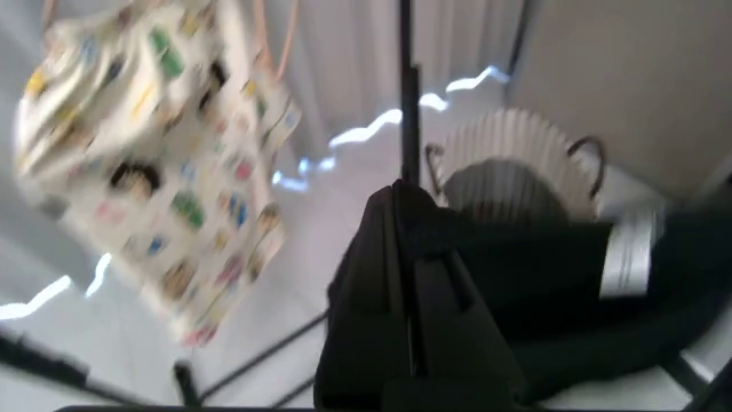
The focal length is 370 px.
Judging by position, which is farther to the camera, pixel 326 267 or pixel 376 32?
pixel 376 32

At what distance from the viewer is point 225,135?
0.531m

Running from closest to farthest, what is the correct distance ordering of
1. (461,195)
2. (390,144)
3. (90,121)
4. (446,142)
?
(90,121) → (446,142) → (461,195) → (390,144)

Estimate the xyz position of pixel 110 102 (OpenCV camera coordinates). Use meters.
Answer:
(-0.235, -0.098, 0.344)

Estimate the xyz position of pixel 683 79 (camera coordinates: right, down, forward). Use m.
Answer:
(0.962, -0.386, 1.111)

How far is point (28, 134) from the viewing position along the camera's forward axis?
0.287 meters

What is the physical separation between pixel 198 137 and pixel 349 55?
1.020 meters

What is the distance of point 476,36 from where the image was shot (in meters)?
1.643

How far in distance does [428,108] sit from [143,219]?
147.0cm

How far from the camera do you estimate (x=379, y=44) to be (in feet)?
4.617

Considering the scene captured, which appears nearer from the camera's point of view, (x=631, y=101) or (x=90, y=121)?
(x=90, y=121)

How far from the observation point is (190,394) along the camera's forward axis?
98.6 centimetres

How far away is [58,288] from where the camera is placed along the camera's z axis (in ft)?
4.146

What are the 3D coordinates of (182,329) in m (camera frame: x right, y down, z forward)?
(-0.220, 0.148, 0.453)

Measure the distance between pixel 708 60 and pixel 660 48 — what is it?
0.124m

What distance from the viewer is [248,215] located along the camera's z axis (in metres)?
0.562

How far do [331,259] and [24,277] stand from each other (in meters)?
1.015

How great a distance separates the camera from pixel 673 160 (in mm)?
1220

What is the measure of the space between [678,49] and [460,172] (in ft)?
2.493

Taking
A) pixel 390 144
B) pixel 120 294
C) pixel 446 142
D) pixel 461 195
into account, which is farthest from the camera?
pixel 390 144

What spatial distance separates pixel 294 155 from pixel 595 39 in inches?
45.08

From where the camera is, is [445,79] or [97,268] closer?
[97,268]

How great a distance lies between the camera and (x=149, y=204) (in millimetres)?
399
